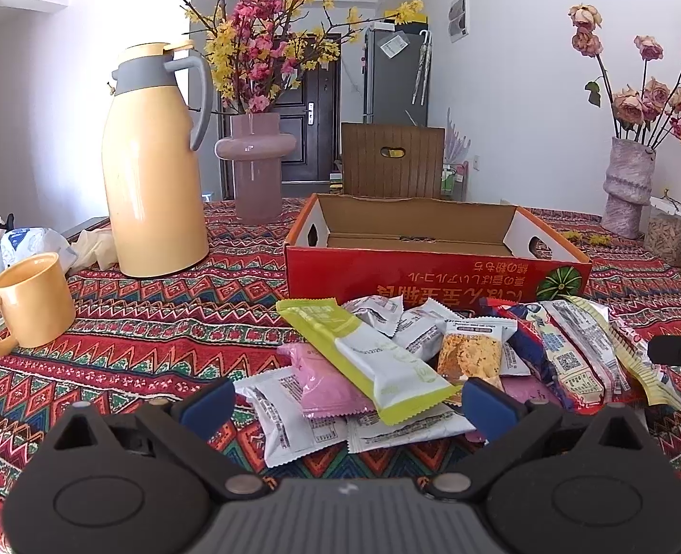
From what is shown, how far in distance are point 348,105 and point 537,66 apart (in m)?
3.56

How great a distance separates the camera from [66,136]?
233.5 centimetres

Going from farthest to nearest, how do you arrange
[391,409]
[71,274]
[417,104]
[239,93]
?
[417,104]
[239,93]
[71,274]
[391,409]

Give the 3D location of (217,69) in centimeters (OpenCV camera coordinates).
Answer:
(-19.7, -33.2, 47.6)

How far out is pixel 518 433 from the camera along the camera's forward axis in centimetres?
7.3

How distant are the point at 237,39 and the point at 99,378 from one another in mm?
457

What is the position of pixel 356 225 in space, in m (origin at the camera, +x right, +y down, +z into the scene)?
(0.025, -0.080, 0.545)

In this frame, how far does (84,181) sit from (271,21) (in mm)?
3090

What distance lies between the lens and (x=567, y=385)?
0.636 feet

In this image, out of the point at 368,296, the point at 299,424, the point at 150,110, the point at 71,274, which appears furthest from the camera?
the point at 71,274

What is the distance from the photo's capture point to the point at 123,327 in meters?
0.32

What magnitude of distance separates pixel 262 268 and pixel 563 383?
1.190 ft

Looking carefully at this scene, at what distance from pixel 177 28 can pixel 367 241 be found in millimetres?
2869

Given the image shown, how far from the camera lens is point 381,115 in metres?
2.94

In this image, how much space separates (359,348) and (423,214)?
14.10 inches

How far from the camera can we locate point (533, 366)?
0.22 metres

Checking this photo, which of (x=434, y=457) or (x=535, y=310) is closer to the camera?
(x=434, y=457)

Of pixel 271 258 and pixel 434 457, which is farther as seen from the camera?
pixel 271 258

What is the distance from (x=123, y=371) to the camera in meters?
0.26

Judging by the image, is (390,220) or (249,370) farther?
(390,220)

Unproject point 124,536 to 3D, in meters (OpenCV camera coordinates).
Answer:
(-0.034, 0.040, 0.037)

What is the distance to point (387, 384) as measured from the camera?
0.608 feet

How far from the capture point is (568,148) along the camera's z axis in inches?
41.89
